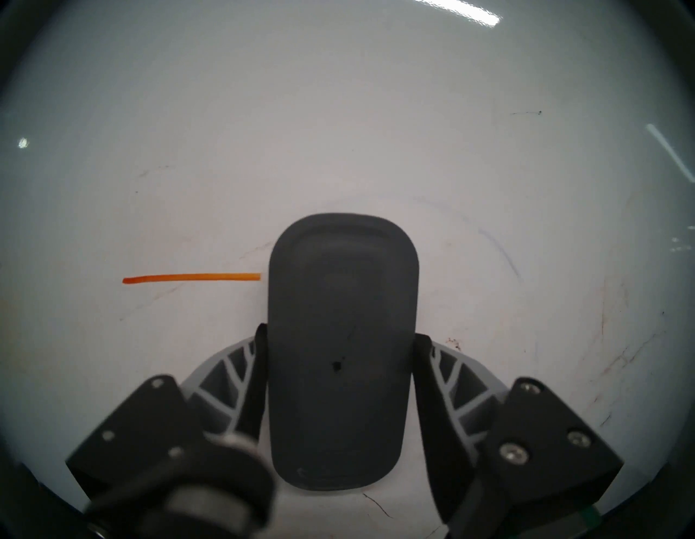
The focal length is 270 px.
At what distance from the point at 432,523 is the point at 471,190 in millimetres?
222

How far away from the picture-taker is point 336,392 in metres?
0.100

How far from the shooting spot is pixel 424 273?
0.426 feet

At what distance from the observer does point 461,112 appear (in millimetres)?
124

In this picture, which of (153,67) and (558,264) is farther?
(558,264)

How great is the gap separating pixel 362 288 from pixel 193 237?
75 mm

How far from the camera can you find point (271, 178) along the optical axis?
112 mm

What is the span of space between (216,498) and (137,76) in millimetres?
156

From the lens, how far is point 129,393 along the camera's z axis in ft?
0.357

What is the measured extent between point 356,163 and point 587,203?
154mm

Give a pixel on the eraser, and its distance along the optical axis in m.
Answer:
[338, 301], 0.095 m

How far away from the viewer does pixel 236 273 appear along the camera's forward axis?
0.114 metres

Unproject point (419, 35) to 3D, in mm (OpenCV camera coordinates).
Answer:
(37, -117, 115)

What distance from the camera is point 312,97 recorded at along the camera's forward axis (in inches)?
4.35

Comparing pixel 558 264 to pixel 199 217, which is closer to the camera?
pixel 199 217

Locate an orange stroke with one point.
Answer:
(191, 277)

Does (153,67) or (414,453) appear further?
(414,453)

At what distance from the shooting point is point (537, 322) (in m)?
0.147

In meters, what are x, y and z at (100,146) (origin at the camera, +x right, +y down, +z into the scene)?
(-0.109, -0.054, 0.095)
